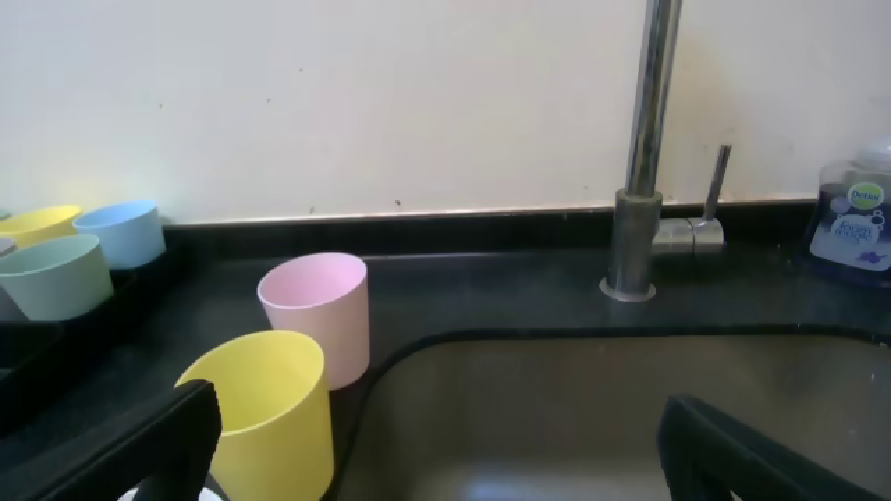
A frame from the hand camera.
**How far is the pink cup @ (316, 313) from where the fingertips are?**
0.199 m

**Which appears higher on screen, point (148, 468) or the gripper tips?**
the gripper tips

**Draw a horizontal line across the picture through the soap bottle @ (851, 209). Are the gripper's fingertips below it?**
yes

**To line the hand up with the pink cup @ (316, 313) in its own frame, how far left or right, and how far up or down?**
left: 0.082 m and down: 0.092 m

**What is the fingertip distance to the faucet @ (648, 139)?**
0.310 m

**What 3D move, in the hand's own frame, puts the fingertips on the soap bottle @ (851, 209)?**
right: 0.337 m, down: 0.073 m and forward: 0.286 m

